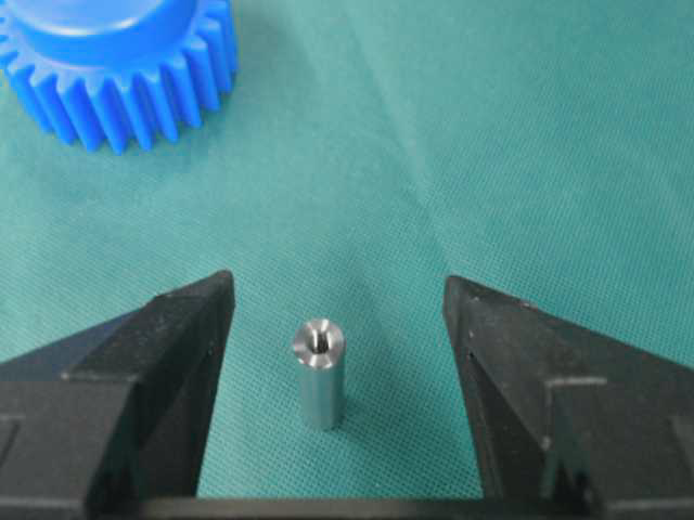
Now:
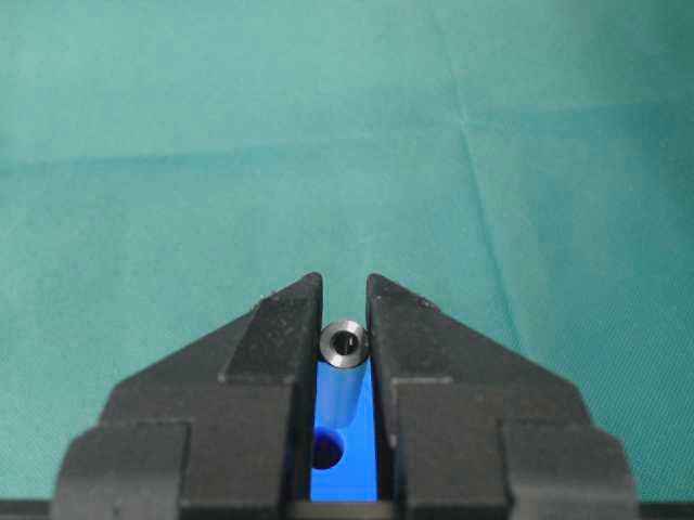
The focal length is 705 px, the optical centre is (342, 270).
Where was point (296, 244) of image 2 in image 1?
out of view
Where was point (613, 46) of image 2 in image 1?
out of view
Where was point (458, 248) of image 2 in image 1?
out of view
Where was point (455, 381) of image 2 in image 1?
on the gripper
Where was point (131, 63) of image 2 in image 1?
out of view
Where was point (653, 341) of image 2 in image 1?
out of view
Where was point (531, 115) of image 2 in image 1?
out of view
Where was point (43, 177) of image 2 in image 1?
out of view
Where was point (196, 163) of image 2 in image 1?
out of view
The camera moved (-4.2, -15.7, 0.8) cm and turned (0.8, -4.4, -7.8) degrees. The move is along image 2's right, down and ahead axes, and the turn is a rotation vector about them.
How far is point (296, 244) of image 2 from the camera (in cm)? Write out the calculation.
In image 1: out of view, so can't triangulate
Depth by eye ≈ 30.8 cm
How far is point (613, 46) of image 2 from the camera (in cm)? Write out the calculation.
In image 1: out of view, so can't triangulate
Depth by eye ≈ 36.9 cm
